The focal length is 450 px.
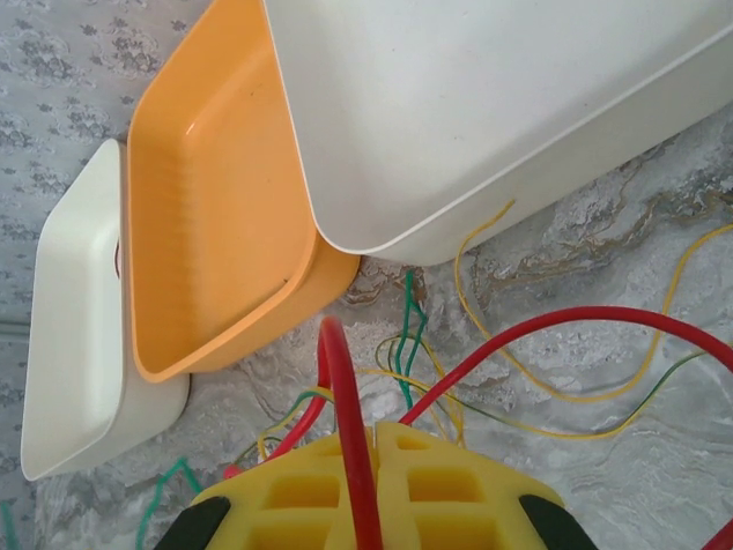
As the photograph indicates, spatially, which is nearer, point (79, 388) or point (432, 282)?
point (432, 282)

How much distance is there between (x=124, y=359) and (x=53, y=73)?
327mm

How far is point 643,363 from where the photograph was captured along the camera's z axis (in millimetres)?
223

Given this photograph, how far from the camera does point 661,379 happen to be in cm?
21.6

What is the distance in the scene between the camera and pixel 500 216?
254 mm

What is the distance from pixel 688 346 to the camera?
0.697 feet

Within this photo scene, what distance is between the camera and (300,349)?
0.378 meters

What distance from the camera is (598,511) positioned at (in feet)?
0.729

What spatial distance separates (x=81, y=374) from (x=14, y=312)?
32.5 centimetres

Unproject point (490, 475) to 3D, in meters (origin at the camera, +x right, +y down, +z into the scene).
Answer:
(0.019, 0.030, 0.068)

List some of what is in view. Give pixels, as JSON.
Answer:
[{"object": "red wire", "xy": [349, 437]}]

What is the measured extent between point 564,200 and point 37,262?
69.0 centimetres

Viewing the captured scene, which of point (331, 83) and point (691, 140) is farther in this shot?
point (331, 83)

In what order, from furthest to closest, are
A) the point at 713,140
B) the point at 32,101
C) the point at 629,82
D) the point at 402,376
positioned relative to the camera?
1. the point at 32,101
2. the point at 402,376
3. the point at 629,82
4. the point at 713,140

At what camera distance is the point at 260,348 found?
0.412 meters

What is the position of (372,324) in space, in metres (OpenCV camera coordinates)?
(0.005, 0.036, 0.335)

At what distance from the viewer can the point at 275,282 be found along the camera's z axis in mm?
408

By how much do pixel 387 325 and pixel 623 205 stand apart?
0.167 metres
